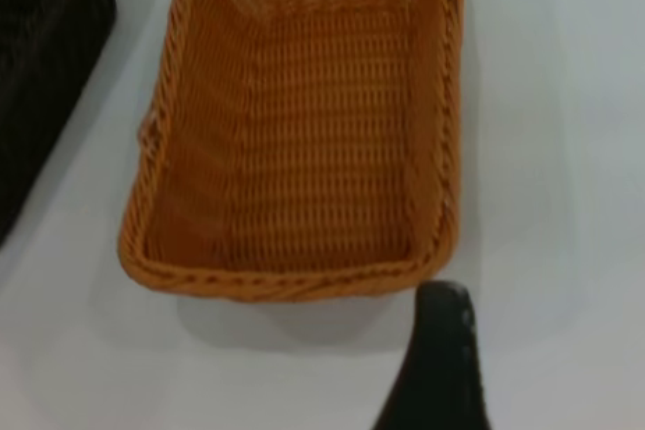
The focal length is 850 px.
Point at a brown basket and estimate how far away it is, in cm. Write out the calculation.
Position in the image: (297, 178)
Edge pixels: (155, 92), (458, 98)
Apparent size = sqrt((458 - 155)^2 + (98 - 92)^2) = 303 px
Real size ≈ 19.5 cm
Depth = focal length * real size / apparent size = 850 * 19.5 / 303 = 54.7 cm
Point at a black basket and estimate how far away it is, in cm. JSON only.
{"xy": [13, 10], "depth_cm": 72.4}
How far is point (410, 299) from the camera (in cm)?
53.1
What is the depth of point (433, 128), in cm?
50.4
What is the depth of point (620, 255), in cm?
52.3
